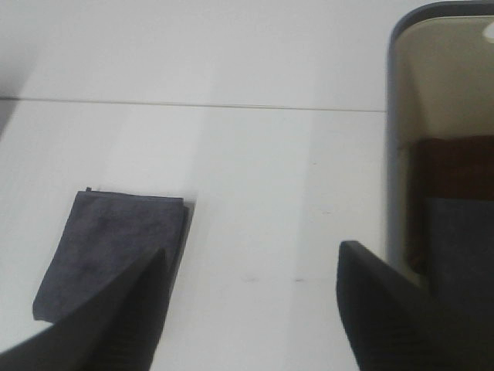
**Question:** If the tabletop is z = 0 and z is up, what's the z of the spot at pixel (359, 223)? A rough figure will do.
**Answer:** ~0 inches

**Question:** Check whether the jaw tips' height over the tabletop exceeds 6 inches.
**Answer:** yes

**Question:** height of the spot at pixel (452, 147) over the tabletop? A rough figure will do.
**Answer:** ~1 inch

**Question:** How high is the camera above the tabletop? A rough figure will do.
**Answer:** ~17 inches

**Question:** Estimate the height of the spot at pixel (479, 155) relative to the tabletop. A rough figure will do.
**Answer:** ~1 inch

